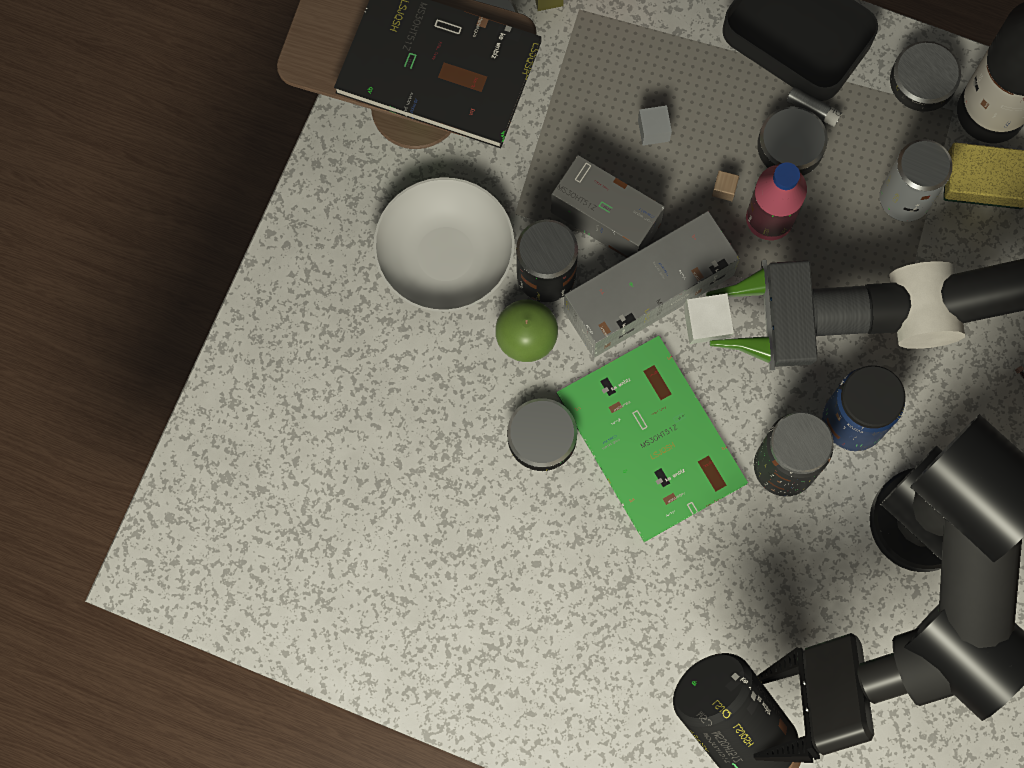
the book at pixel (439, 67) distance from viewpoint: 209 centimetres
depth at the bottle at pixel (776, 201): 213 centimetres
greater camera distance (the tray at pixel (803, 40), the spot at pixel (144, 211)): the spot at pixel (144, 211)
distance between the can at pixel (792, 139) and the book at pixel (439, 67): 47 centimetres
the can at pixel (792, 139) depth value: 224 centimetres
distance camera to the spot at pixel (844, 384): 207 centimetres
